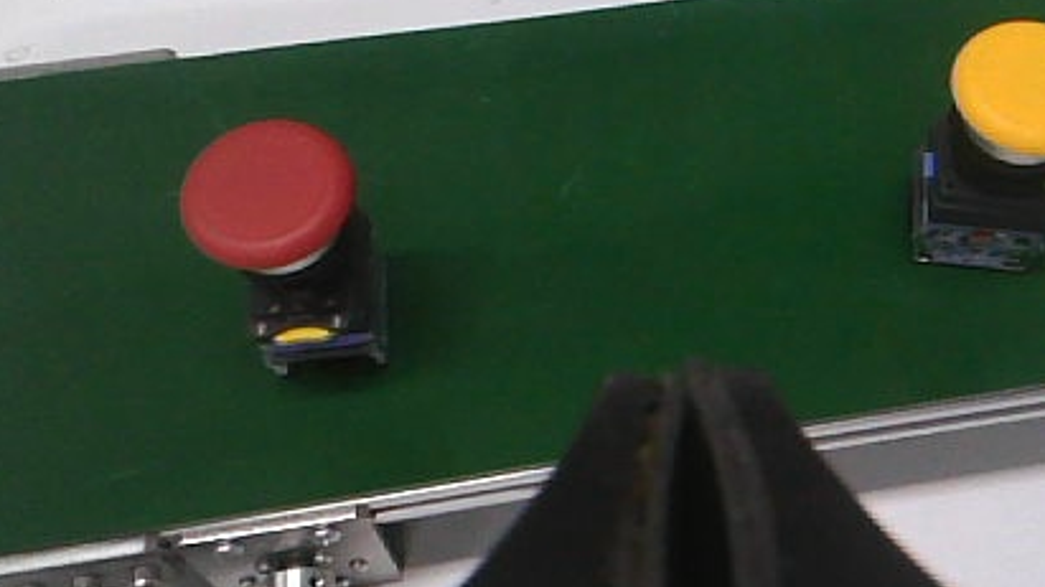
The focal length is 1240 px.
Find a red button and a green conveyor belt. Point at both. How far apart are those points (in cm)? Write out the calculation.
Red button: at (270, 194), depth: about 28.8 cm
Green conveyor belt: at (636, 186), depth: about 37.0 cm
Difference across the image: about 8.2 cm
Depth difference = 37.0 - 28.8 = 8.2 cm
Total distance = sqrt(difference across the image^2 + depth difference^2) = sqrt(8.2^2 + 8.2^2) = 11.6 cm
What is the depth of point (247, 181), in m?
0.289
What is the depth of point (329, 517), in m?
0.321
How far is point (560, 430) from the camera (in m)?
0.332
